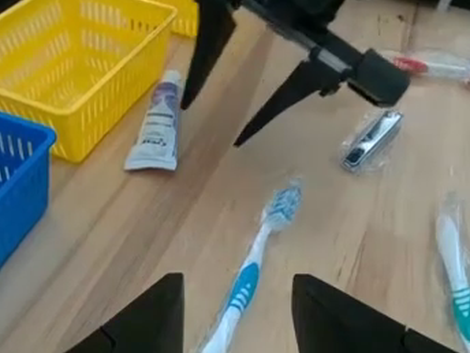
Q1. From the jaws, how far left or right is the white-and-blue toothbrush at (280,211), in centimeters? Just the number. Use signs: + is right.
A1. +3.9

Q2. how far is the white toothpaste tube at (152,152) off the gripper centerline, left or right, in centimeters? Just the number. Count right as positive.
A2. -4.5

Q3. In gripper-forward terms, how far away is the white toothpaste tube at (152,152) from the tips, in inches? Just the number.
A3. 8.3

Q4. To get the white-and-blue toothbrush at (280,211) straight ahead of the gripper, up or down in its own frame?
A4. down

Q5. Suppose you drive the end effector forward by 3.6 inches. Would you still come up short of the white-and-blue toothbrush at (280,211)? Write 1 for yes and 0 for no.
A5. 1

